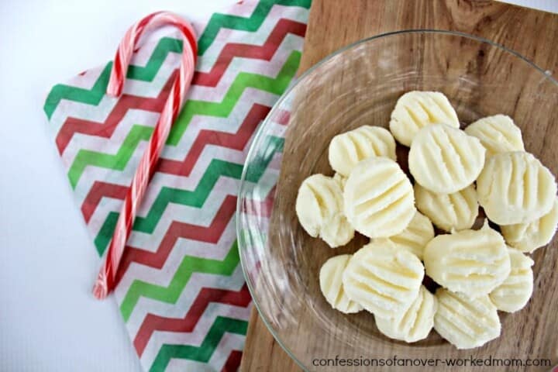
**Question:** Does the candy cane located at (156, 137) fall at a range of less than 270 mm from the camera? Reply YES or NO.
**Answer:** NO

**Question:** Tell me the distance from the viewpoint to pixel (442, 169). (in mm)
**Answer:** Around 347 mm.

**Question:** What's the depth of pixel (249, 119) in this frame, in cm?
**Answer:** I'd say 41.7 cm.

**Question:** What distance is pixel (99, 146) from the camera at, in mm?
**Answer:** Its depth is about 421 mm.

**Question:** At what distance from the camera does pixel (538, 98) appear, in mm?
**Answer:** About 378 mm.

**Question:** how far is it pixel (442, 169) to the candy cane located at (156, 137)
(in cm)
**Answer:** They're about 14.4 cm apart.

